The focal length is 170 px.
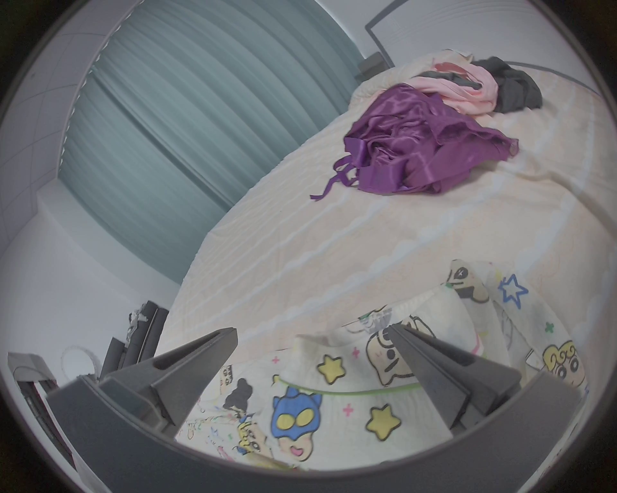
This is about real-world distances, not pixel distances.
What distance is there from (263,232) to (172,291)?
240.6 centimetres

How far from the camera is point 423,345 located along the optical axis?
0.059 m

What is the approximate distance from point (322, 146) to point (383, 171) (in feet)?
1.709

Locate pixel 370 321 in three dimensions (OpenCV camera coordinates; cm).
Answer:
(5.0, 5.9, 12.1)

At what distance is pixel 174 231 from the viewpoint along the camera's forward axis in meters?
1.517

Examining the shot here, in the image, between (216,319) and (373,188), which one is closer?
(373,188)

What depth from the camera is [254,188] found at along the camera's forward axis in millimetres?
1057

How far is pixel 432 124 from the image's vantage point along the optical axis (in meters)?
0.125

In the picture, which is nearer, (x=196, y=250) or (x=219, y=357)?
(x=219, y=357)

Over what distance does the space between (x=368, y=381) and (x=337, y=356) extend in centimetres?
3.0

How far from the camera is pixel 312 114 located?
3.661ft

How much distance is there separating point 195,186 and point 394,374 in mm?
1756

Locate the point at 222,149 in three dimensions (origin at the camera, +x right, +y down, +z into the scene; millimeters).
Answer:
(-710, -808, 1176)

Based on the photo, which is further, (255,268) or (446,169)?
(255,268)

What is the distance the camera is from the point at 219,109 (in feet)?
3.197

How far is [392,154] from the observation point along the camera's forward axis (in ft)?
0.657

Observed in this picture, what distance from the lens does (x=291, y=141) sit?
1226 mm

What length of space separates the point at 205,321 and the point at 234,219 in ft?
1.938

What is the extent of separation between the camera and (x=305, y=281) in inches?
8.20

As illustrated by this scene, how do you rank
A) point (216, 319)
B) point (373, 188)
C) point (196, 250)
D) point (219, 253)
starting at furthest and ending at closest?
point (196, 250) > point (219, 253) > point (216, 319) > point (373, 188)

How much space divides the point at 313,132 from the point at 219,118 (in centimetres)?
77.5

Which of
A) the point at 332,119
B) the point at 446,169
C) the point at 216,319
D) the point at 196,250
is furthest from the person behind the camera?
the point at 196,250

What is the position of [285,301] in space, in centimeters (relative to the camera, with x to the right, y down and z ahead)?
(-2.9, 7.0, 20.7)
